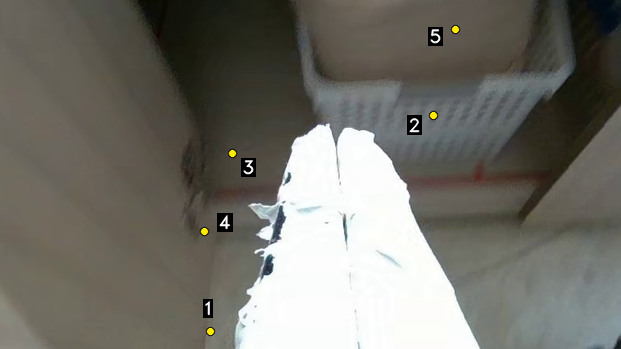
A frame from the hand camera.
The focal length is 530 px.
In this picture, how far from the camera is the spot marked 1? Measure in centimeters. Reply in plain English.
The distance between the lens and the spot marked 1 is 71.4 centimeters.
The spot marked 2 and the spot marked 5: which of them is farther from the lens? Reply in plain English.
Ranking the spot marked 2 and the spot marked 5 by depth, the farther comes out as the spot marked 2.
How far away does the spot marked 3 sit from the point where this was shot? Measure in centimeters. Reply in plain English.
The spot marked 3 appears at a camera distance of 72.1 centimeters.
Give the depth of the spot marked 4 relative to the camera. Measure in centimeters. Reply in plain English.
The spot marked 4 is at a depth of 65.1 centimeters.
